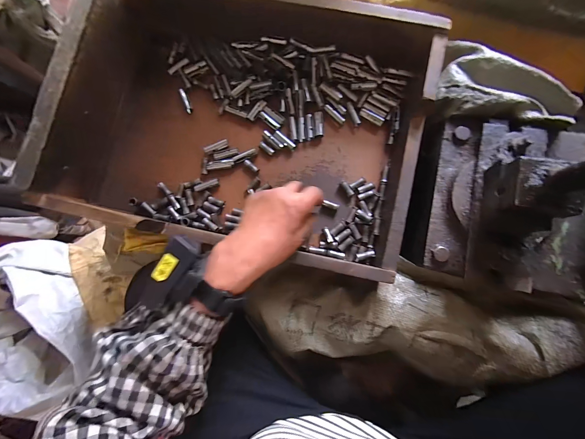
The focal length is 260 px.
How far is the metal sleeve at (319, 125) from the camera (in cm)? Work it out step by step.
Endpoints: (318, 111), (318, 137)
Real size: about 3.9 cm
Size in pixels = 137 - 111 = 26 px
Distance from the camera = focal length * real size / size in pixels = 260 * 3.9 / 26 = 39.0 cm
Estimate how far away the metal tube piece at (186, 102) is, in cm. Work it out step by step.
Endpoints: (180, 88), (190, 114)
Real size: about 4.4 cm
Size in pixels = sqrt((190 - 180)^2 + (114 - 88)^2) = 28 px
Distance from the camera = focal length * real size / size in pixels = 260 * 4.4 / 28 = 40.9 cm
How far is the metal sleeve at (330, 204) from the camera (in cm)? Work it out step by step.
Endpoints: (321, 202), (338, 208)
Real size: about 2.6 cm
Size in pixels = sqrt((338 - 321)^2 + (208 - 202)^2) = 18 px
Distance from the camera = focal length * real size / size in pixels = 260 * 2.6 / 18 = 37.6 cm
